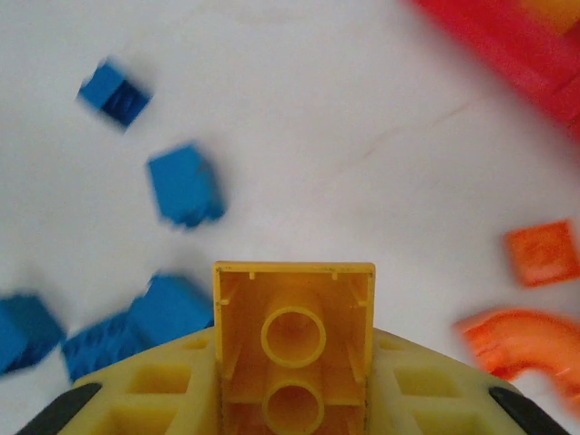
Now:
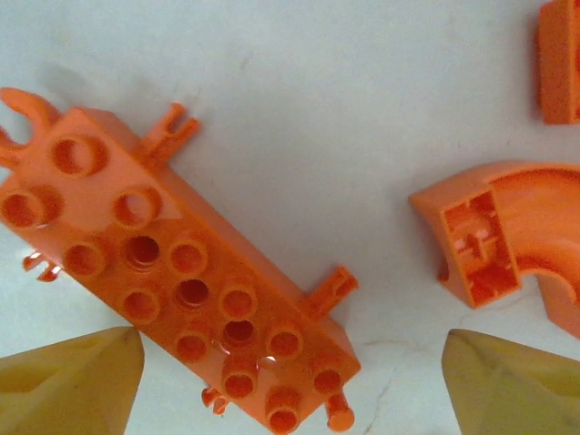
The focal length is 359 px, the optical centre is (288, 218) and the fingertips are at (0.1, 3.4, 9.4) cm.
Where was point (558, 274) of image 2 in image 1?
[542, 371]
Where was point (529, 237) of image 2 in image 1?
[519, 348]
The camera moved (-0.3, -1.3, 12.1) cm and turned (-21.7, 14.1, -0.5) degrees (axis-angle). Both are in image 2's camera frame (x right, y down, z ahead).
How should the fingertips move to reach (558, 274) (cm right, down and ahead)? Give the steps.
Match in image 1: (542, 371)
Lens distortion: small
With the camera's turn undone = (542, 371) rotated by (21.7, -14.1, 0.5) degrees = (413, 219)
Disparity in x = 413 - 558 = -145 px
Pixels from centre = 413 - 288 = 125 px
Depth = (focal length × move right - pixels from centre × move ahead) / disparity = (359 × (-0.3) - 125 × 12.1) / (-145) = (-107.7 - 1512.5) / (-145) = -1620.2 / (-145) = 11.2 cm
Right of the camera = (x - centre x) × depth / focal length = (558 - 288) × 11.2 / 359 = 8.4 cm
Down from the camera = (y - centre y) × depth / focal length = (274 - 218) × 11.2 / 359 = 1.7 cm
Offset = (right, down, depth) - fingertips = (8.4, 1.7, 11.2) - (0.1, 3.4, 9.4) = (8.3, -1.7, 1.8) cm
If I closed now, would that point be between the fingertips? no
